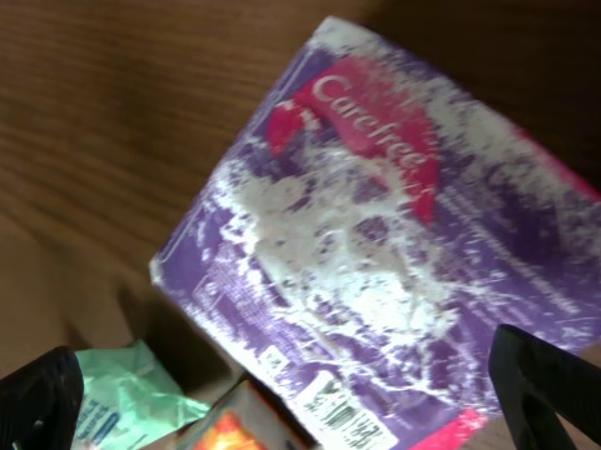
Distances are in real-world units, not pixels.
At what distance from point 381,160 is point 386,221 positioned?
0.019 meters

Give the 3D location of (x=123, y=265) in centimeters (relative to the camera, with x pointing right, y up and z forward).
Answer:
(-10.3, -2.4, 23.0)

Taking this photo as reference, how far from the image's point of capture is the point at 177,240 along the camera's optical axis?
0.154 meters

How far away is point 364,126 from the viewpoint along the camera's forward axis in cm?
12.5

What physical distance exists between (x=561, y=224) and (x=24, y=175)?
279 mm

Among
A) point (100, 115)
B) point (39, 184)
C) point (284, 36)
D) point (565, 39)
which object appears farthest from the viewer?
point (39, 184)

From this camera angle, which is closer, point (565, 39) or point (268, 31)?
point (565, 39)

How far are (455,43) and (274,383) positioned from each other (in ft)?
0.486

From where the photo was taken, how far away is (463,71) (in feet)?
0.542

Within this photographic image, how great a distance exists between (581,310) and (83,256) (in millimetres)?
242

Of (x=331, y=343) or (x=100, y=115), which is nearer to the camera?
(x=331, y=343)

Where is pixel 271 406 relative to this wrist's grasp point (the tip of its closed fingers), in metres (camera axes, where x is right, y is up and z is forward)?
(-0.008, -0.056, 0.107)

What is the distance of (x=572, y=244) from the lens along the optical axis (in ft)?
0.376

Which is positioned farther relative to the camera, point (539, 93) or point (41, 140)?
point (41, 140)

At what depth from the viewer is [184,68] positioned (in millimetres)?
201

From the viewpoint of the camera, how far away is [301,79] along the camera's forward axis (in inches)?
5.09

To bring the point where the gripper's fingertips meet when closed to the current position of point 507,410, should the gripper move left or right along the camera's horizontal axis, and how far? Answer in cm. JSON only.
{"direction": "right", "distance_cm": 5.2}

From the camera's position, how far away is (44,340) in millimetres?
258

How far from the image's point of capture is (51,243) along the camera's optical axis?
9.62 inches

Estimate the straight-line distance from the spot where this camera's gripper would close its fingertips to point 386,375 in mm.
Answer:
49

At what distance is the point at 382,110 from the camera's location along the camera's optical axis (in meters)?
0.124

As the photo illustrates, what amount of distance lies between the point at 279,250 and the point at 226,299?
33mm

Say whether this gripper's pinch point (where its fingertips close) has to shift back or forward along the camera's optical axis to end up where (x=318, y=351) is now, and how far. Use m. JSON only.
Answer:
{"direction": "forward", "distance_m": 0.039}

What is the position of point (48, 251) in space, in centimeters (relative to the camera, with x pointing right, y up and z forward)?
(-16.0, -1.7, 24.6)

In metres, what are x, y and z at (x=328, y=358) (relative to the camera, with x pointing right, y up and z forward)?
(0.009, -0.043, 0.133)

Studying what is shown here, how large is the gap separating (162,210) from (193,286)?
80 millimetres

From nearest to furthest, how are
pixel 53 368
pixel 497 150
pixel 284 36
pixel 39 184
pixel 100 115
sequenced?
pixel 53 368, pixel 497 150, pixel 284 36, pixel 100 115, pixel 39 184
